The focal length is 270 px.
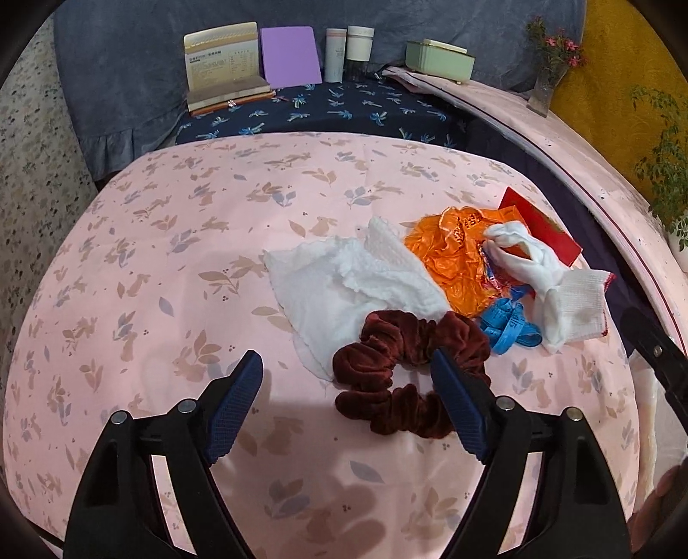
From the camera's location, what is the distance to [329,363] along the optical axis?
146 mm

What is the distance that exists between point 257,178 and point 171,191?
10.7 cm

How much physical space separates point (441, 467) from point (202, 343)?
15.7 centimetres

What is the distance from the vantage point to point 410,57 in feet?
1.963

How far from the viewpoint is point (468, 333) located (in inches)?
5.27

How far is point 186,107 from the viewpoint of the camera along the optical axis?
0.448m

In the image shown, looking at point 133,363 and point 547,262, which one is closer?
point 133,363

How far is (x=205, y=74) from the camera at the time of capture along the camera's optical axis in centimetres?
47.9

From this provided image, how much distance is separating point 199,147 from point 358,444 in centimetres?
40.2

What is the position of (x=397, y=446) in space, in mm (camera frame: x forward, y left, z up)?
(119, -28, -89)

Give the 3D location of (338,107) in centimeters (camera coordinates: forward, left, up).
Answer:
(48.9, 1.4, 37.3)

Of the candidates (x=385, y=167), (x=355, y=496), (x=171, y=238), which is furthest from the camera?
(x=385, y=167)

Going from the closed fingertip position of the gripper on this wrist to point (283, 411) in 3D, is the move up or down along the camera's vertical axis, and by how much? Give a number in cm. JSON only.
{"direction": "down", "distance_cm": 3.7}

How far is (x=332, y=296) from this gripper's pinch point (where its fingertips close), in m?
0.048

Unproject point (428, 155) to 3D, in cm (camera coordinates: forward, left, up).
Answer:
(30.3, -10.7, 16.0)

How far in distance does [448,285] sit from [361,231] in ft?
0.263

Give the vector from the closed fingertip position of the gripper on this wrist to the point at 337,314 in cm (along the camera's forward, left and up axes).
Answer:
(3.3, 0.5, 1.3)

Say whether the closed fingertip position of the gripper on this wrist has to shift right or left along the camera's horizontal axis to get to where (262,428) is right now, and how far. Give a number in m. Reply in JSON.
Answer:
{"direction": "left", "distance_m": 0.044}

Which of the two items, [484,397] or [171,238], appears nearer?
[484,397]

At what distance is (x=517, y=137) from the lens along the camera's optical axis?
0.391 metres

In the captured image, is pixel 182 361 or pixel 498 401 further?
pixel 182 361

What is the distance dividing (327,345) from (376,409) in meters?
0.052

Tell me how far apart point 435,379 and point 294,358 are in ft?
0.261

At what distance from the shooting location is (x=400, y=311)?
0.467 feet

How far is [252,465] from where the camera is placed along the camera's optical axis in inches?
4.26

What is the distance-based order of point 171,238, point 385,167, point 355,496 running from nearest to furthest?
point 355,496 < point 171,238 < point 385,167

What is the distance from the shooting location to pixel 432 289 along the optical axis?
150 mm
